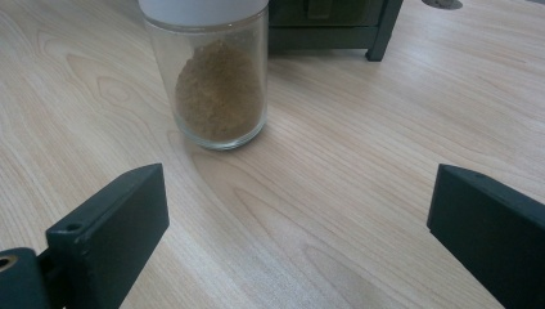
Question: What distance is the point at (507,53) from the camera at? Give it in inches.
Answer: ~11.1 in

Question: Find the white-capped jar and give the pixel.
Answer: (219,83)

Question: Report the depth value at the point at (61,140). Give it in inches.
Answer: ~7.5 in

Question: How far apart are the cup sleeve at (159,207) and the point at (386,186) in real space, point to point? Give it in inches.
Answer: No cup sleeve visible

